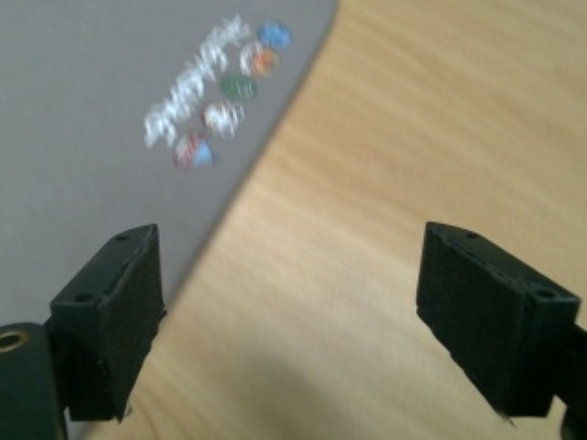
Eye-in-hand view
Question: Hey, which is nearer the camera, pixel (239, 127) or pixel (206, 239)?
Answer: Pretty sure it's pixel (206, 239).

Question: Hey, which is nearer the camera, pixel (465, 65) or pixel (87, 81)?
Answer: Pretty sure it's pixel (87, 81).

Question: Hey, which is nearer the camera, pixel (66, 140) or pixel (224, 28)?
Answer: Pretty sure it's pixel (66, 140).

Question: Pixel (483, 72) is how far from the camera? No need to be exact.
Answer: I'd say 24 cm.

